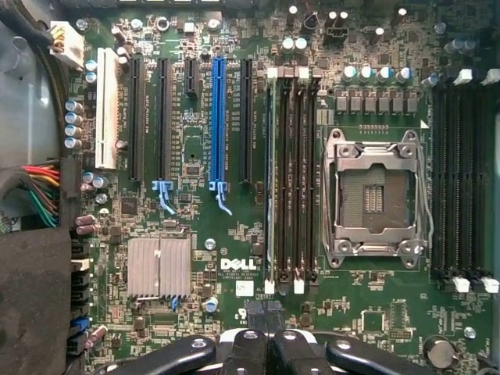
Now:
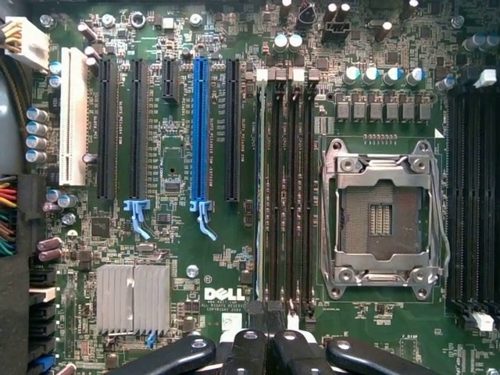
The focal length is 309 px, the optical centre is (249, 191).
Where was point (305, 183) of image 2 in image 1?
[308, 167]
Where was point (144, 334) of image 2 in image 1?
[167, 299]
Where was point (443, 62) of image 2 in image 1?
[428, 63]
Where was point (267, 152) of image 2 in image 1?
[276, 140]
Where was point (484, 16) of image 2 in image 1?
[463, 23]
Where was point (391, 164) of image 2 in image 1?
[383, 150]
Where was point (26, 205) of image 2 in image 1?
[67, 184]
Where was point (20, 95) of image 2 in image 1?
[59, 89]
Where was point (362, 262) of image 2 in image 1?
[358, 235]
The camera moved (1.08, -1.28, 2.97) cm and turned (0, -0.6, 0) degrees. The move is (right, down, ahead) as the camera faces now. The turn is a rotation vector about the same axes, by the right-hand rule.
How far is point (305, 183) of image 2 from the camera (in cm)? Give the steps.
Match in image 1: (308, 167)
Lens distortion: small
With the camera's turn undone = (308, 167) rotated by (0, 0.6, 0) degrees = (311, 167)
Disparity in y = 167 - 183 = -16 px
Pixels from centre = 167 - 191 = -24 px
Depth = (focal length * move down - pixels from centre * move ahead) / disparity = (309 * (-1.28) - (-24) * 2.97) / (-16) = (-395.52 - (-71.28)) / (-16) = -324.24 / (-16) = 20.3 cm
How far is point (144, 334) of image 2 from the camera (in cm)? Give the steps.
Match in image 1: (167, 299)
Lens distortion: small
With the camera's turn undone = (167, 299) rotated by (0, 0.6, 0) degrees = (170, 299)
Disparity in y = 299 - 334 = -35 px
Pixels from centre = 299 - 191 = 108 px
Depth = (focal length * move down - pixels from centre * move ahead) / disparity = (309 * (-1.28) - 108 * 2.97) / (-35) = (-395.52 - 320.76) / (-35) = -716.28 / (-35) = 20.5 cm
